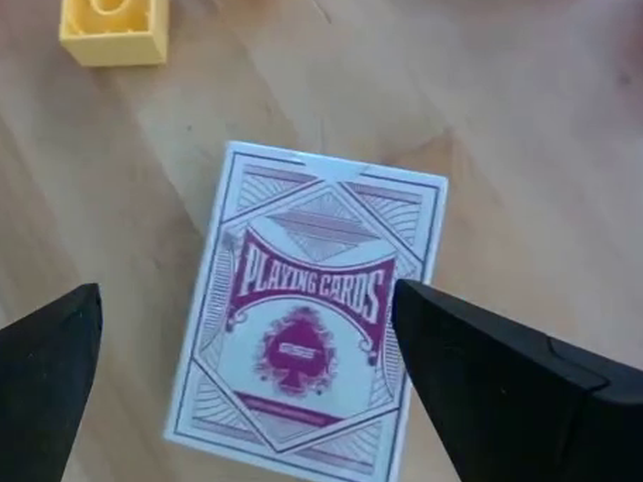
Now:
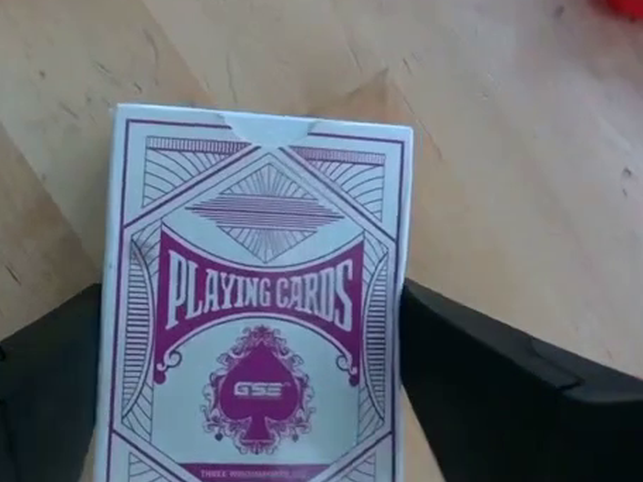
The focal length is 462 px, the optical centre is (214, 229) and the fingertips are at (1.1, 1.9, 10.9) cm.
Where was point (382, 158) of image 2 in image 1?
[419, 198]
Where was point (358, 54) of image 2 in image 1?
[430, 116]
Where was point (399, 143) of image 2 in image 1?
[435, 188]
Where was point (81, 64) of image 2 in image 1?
[216, 122]
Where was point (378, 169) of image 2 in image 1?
[414, 206]
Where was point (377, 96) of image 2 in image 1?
[444, 148]
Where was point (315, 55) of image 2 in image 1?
[392, 116]
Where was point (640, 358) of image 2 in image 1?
out of view
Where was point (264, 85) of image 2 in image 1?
[348, 138]
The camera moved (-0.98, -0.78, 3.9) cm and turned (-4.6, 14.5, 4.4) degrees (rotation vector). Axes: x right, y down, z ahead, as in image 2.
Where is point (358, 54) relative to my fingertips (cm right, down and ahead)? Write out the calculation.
Match in image 1: (430, 116)
Lens distortion: small
Without the rotation = (430, 116) rotated by (4.6, -14.5, -4.4) degrees = (294, 75)
Parallax in x = 294 - 358 = -64 px
Pixels from centre = 294 - 214 = 80 px
Depth = (focal length * move right - pixels from centre * move ahead) / parallax = (462 * (-0.98) - 80 * 3.9) / (-64) = (-452.76 - 312) / (-64) = -764.76 / (-64) = 11.9 cm
Right of the camera = (x - centre x) * depth / focal length = (358 - 214) * 11.9 / 462 = 3.7 cm
Down from the camera = (y - centre y) * depth / focal length = (54 - 229) * 11.9 / 462 = -4.5 cm
From the fingertips = (right, down, depth) - fingertips = (3.7, -4.5, 11.9) - (1.1, 1.9, 10.9) = (2.6, -6.4, 1.0) cm
Would the fingertips close on that exact spot? no
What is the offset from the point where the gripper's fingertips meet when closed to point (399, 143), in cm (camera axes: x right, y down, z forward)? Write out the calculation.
Match in image 1: (435, 188)
Lens distortion: small
Without the rotation = (435, 188) rotated by (4.6, -14.5, -4.4) degrees = (301, 144)
Parallax in x = 301 - 399 = -98 px
Pixels from centre = 301 - 214 = 87 px
Depth = (focal length * move right - pixels from centre * move ahead) / parallax = (462 * (-0.98) - 87 * 3.9) / (-98) = (-452.76 - 339.3) / (-98) = -792.06 / (-98) = 8.1 cm
Right of the camera = (x - centre x) * depth / focal length = (399 - 214) * 8.1 / 462 = 3.2 cm
Down from the camera = (y - centre y) * depth / focal length = (143 - 229) * 8.1 / 462 = -1.5 cm
From the fingertips = (right, down, depth) - fingertips = (3.2, -1.5, 8.1) - (1.1, 1.9, 10.9) = (2.1, -3.4, -2.8) cm
Would the fingertips close on that exact spot? no
